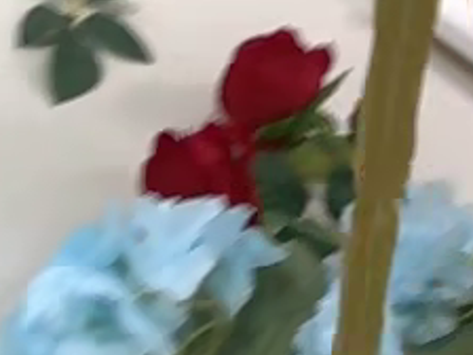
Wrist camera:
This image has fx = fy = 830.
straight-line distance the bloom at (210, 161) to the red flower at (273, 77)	109 mm
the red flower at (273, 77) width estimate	59 mm
